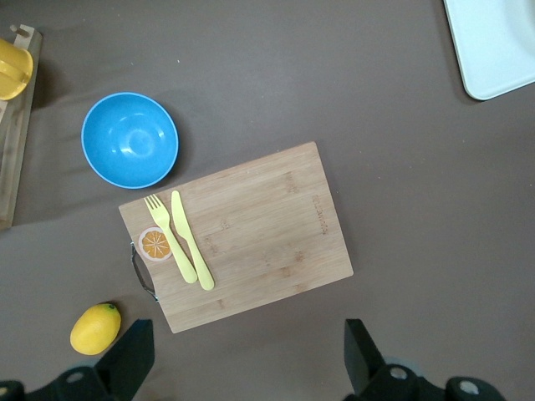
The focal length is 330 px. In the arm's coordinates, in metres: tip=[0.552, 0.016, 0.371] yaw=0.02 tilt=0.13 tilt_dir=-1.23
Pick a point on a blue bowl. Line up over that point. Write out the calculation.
Blue bowl: at (129, 133)
Spot straight below the gripper: (254, 196)
Offset right in the picture ≈ -0.188 m
Offset up in the picture ≈ 0.104 m
Picture right, in the arm's axes = (cos(yaw), sin(yaw)) = (cos(0.02), sin(0.02)) = (1.000, 0.020)
Picture up, in the arm's axes = (-sin(yaw), cos(yaw)) = (-0.020, 1.000)
Move = offset right · picture right + offset up · picture up = -0.188 · (1.000, 0.020) + 0.104 · (-0.020, 1.000) = (-0.190, 0.100) m
Target = tip + move = (0.552, 0.016) + (-0.190, 0.100) = (0.362, 0.116) m
Distance to move = √((-0.190)² + 0.100²) = 0.215 m
Lined up before moving (within 0.02 m)? 0.215 ≥ 0.02, so no
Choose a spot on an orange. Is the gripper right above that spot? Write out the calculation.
Orange: at (153, 242)
Spot straight below the gripper: (254, 196)
Offset right in the picture ≈ -0.165 m
Offset up in the picture ≈ -0.070 m
Picture right, in the arm's axes = (cos(yaw), sin(yaw)) = (cos(0.02), sin(0.02)) = (1.000, 0.020)
Picture up, in the arm's axes = (-sin(yaw), cos(yaw)) = (-0.020, 1.000)
Move = offset right · picture right + offset up · picture up = -0.165 · (1.000, 0.020) + (-0.070) · (-0.020, 1.000) = (-0.164, -0.073) m
Target = tip + move = (0.552, 0.016) + (-0.164, -0.073) = (0.388, -0.057) m
Distance to move = √((-0.164)² + (-0.073)²) = 0.180 m
Lined up (within 0.02 m)? 0.180 ≥ 0.02, so no
